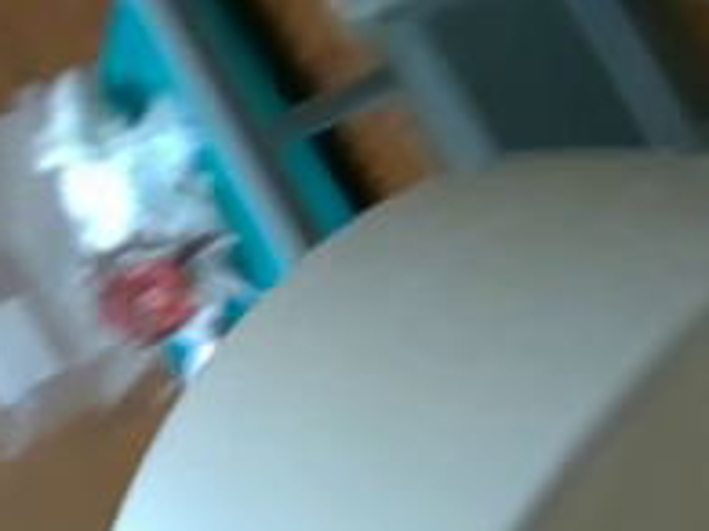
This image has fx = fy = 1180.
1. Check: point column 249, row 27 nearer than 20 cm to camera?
Nope.
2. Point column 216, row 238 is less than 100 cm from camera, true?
Yep.
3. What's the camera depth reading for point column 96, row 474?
Maybe 109.9 cm.
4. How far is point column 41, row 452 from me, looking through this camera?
Approximately 108.5 cm.
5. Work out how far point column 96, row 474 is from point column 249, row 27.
75.4 cm
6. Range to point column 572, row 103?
Close to 24.6 cm.
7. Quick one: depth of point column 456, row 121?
It's roughly 23.9 cm from the lens.
